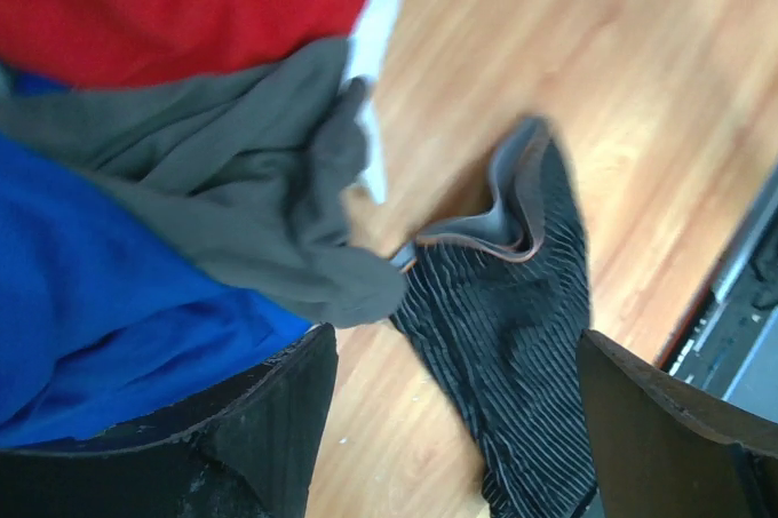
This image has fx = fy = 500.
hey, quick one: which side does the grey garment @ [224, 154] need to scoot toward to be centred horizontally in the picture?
right
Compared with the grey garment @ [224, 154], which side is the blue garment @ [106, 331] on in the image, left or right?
left
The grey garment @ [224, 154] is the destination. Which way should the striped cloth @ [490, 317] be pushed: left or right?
left
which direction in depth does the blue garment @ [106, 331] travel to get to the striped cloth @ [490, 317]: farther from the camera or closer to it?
farther
